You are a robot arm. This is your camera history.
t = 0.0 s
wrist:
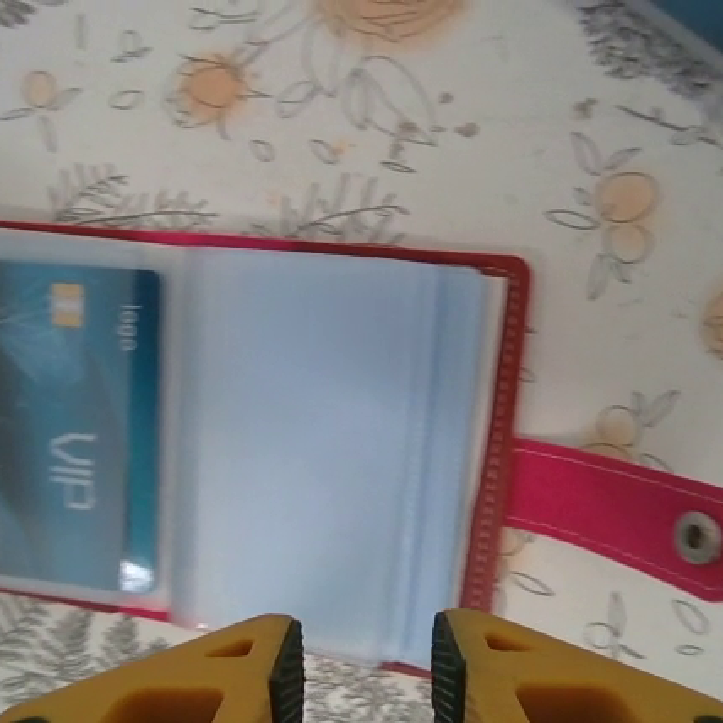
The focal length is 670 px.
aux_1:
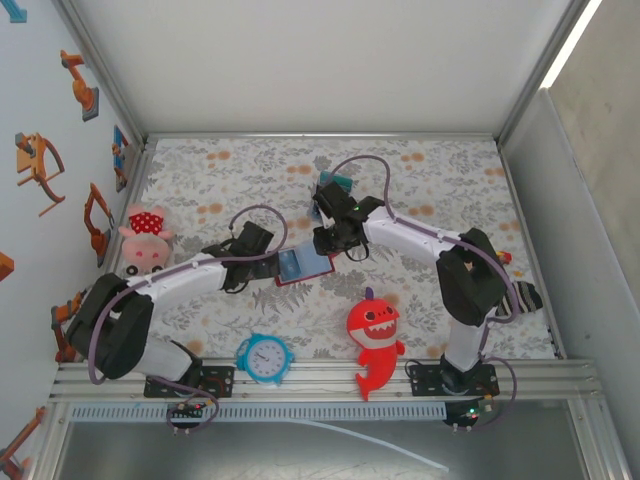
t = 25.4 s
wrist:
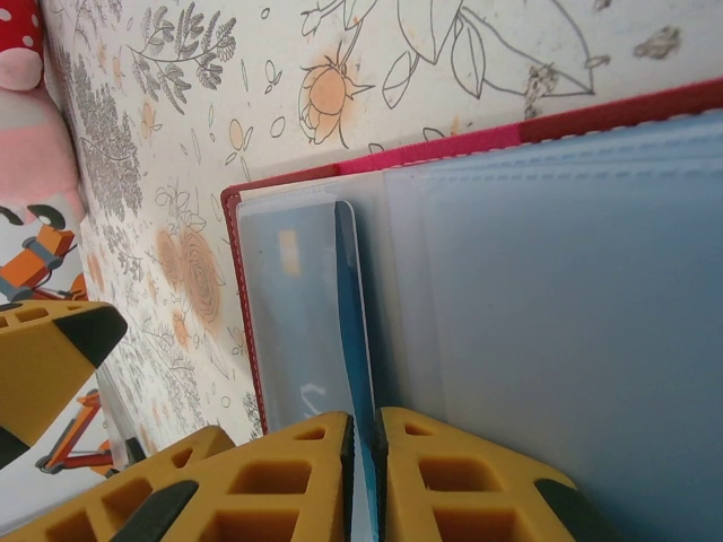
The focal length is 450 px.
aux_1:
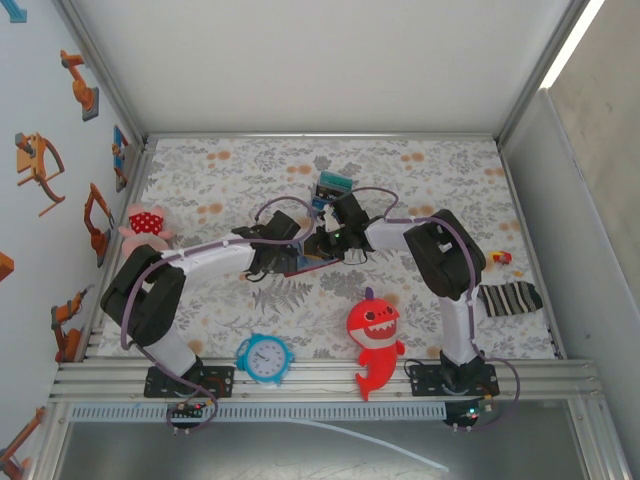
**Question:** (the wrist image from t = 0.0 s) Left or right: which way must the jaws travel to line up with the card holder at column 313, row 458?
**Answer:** In the photo, the card holder at column 313, row 458 is found to the left of the gripper.

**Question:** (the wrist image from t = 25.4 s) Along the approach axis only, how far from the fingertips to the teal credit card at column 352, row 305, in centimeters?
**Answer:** The forward distance from the fingertips along the gripper's axis to the teal credit card at column 352, row 305 is 1.3 cm.

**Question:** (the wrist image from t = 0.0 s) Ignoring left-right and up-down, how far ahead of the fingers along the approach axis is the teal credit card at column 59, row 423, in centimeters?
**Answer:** The approach-axis offset between the TCP and the teal credit card at column 59, row 423 is 8.6 cm.

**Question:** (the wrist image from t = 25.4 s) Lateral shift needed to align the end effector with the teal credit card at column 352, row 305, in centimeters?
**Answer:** Compared with the fingertips, the teal credit card at column 352, row 305 sits off to the side by 0.3 cm to the left.

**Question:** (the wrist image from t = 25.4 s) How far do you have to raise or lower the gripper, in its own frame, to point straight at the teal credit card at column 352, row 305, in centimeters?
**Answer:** The end-effector-frame vertical offset from the gripper line to the teal credit card at column 352, row 305 comes out to 2.3 cm up.

